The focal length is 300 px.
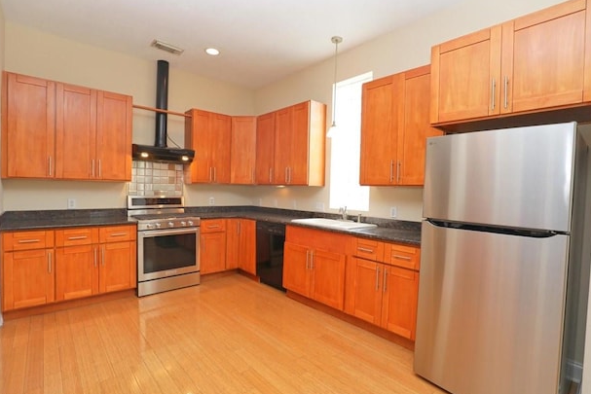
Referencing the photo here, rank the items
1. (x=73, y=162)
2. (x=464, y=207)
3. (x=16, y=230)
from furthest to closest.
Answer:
(x=73, y=162) > (x=16, y=230) > (x=464, y=207)

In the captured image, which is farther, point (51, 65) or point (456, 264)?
point (51, 65)

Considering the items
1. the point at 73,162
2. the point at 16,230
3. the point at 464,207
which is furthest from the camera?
the point at 73,162

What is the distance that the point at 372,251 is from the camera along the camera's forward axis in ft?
9.07

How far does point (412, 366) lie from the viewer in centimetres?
231

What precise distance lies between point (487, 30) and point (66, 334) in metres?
4.05

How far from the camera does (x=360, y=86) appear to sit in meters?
3.72

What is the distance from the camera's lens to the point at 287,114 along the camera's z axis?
4.14 metres

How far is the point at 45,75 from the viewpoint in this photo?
3484mm

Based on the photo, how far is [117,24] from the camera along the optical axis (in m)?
3.24

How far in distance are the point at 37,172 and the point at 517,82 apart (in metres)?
4.28

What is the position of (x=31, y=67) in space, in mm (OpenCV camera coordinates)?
(-2981, -1463, 3407)

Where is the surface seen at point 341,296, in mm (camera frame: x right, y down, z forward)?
(454, 985, 3022)

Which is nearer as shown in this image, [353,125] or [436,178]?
[436,178]

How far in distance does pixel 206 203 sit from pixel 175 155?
1.10 m

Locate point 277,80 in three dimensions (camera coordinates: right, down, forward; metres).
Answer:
(-0.30, -1.87, 4.87)

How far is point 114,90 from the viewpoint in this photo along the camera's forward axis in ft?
13.0

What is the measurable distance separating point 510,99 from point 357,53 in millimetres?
2145

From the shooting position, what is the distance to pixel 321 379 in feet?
6.95

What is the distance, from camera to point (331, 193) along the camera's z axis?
4.01m

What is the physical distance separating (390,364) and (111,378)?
1.99 m

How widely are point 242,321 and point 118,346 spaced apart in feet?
3.48
